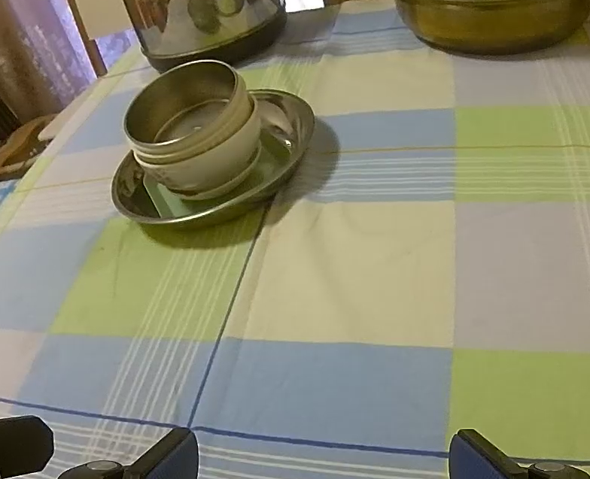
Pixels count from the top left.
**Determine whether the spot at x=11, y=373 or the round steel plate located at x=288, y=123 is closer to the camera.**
The closer one is the spot at x=11, y=373.

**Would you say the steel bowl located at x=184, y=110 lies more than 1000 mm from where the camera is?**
No

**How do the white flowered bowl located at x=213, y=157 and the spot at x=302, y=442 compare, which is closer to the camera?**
It's the spot at x=302, y=442.

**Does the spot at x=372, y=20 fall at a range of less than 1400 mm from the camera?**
Yes

